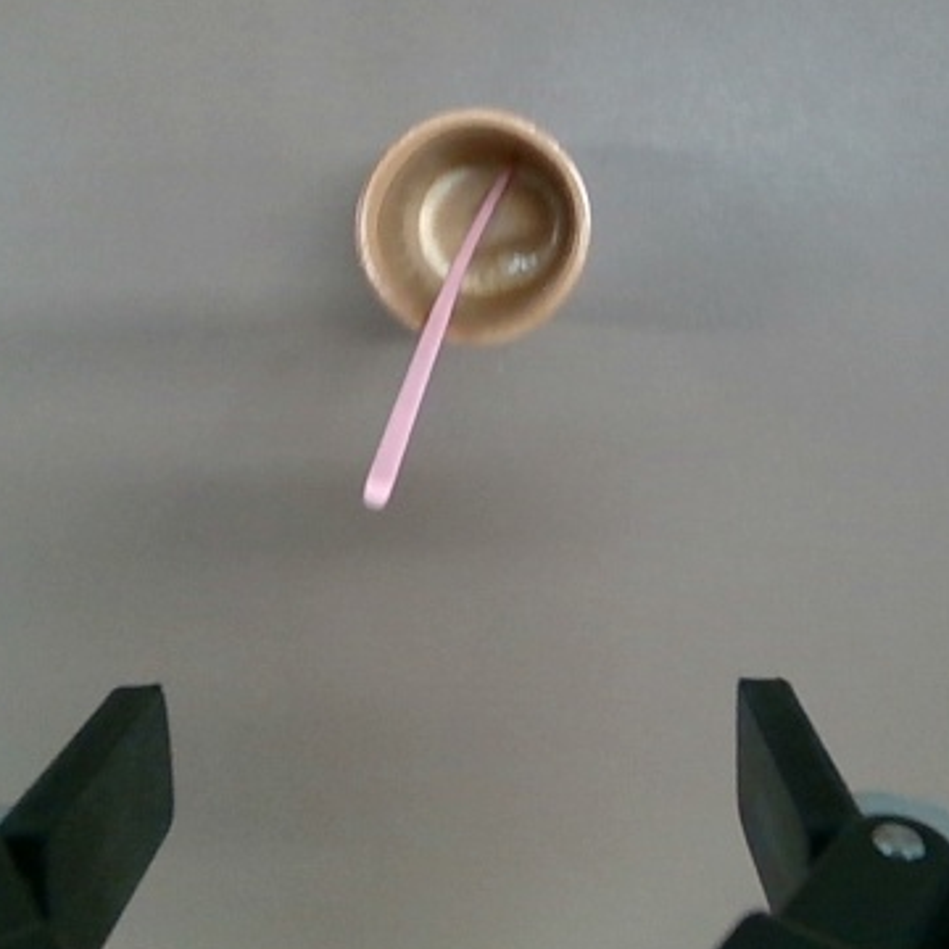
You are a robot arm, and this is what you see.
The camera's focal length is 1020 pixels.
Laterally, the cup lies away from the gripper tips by 2.5 cm left.
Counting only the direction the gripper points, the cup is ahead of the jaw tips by 32.0 cm.
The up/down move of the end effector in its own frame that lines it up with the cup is 7.7 cm up.
